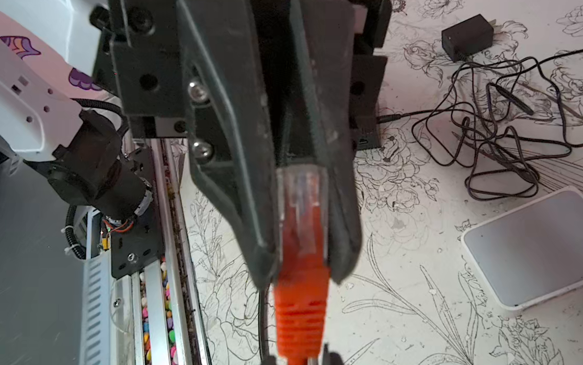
As the crow flies, point (430, 276) to the flat white switch located at (546, 249) is 9 centimeters.
As the crow flies, point (263, 313) to point (456, 40) is 37 centimeters.
As the crow flies, point (322, 33) to point (367, 68) is 6 centimeters.
As the crow flies, point (50, 298) to point (388, 312) is 43 centimeters.
Of the flat white switch located at (546, 249) and point (430, 276), the more distant from the viewpoint is point (430, 276).
